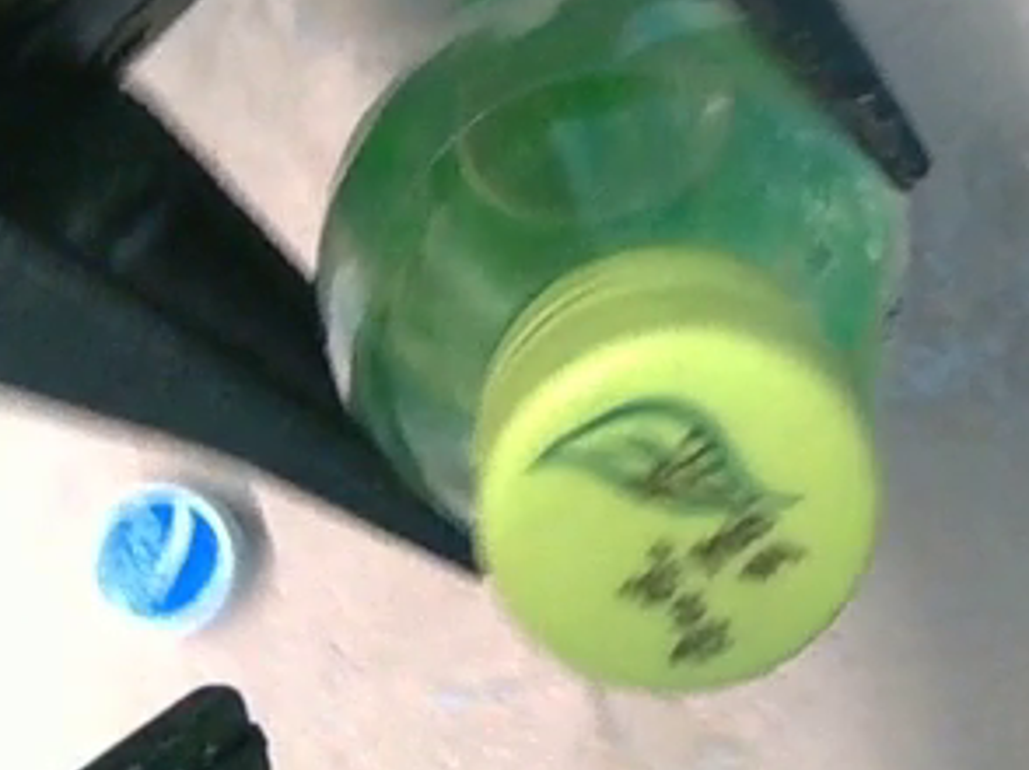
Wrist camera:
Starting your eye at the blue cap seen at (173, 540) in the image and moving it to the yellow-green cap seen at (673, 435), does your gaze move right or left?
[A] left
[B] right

[B] right

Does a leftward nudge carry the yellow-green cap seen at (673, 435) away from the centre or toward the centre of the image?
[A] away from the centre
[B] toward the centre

[B] toward the centre

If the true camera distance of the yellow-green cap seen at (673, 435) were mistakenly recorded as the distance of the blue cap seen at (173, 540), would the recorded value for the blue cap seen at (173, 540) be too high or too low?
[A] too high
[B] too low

[B] too low

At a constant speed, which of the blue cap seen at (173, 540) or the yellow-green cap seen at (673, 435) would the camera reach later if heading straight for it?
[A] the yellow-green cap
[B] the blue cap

[B] the blue cap

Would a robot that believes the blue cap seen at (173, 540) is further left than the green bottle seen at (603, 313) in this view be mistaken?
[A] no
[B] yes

[A] no

